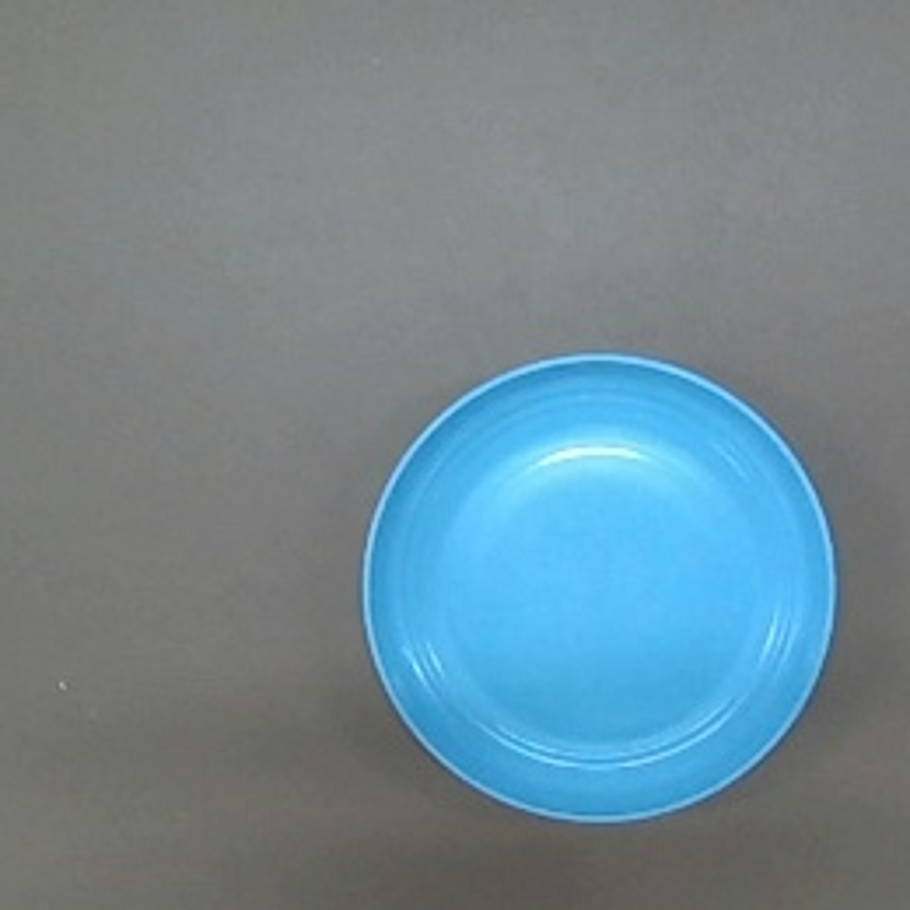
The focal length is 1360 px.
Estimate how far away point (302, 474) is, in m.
0.589
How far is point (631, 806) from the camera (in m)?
0.581
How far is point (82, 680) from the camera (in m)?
0.600
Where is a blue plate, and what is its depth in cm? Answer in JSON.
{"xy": [600, 572], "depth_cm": 58.1}
